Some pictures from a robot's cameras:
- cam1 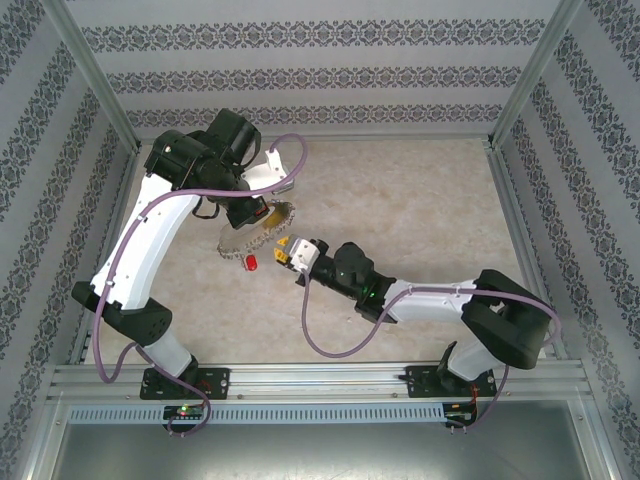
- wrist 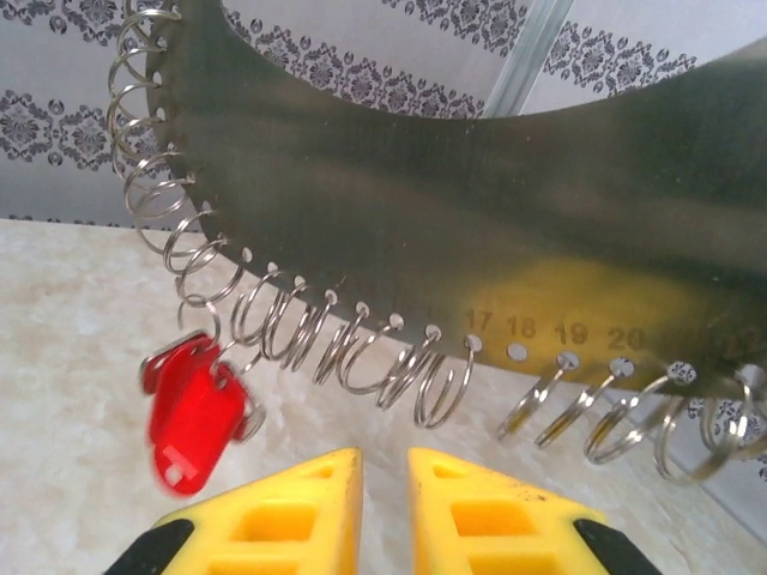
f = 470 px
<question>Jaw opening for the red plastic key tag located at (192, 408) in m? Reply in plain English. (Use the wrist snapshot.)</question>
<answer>roughly 0.019 m</answer>
